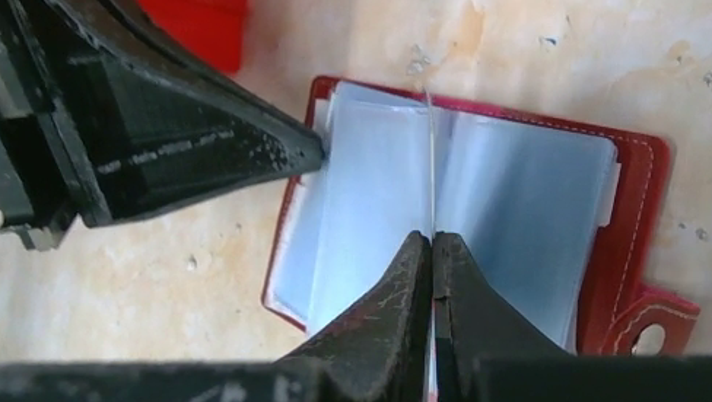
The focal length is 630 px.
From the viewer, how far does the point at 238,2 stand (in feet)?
1.035

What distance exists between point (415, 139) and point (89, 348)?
290mm

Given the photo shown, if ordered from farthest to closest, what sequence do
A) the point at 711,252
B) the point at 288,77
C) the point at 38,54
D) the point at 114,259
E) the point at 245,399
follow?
the point at 114,259 → the point at 288,77 → the point at 38,54 → the point at 711,252 → the point at 245,399

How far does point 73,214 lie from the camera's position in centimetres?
24.0

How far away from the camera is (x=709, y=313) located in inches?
6.19

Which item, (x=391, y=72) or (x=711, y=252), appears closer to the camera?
(x=711, y=252)

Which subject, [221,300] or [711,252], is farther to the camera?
[221,300]

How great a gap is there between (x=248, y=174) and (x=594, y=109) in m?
0.132

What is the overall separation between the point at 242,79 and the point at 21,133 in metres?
0.118

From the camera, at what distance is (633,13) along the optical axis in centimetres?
17.6

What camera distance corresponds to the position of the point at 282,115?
0.248 m

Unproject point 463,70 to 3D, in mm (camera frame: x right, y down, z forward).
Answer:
(39, -47, 222)

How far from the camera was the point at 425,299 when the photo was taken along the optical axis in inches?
4.18

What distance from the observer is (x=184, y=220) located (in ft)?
1.157

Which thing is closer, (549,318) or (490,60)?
(549,318)

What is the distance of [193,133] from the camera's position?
24.1 cm

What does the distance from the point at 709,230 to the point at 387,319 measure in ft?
0.365

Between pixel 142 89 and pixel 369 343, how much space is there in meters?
0.173

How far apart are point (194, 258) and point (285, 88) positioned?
10.5 cm

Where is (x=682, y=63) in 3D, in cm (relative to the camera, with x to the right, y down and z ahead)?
(9.2, -3.9, 16.5)

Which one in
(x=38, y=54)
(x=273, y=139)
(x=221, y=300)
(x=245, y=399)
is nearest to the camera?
(x=245, y=399)

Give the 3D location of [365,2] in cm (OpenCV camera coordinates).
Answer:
(0.4, -8.3, 26.1)

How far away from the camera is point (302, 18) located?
0.291 metres
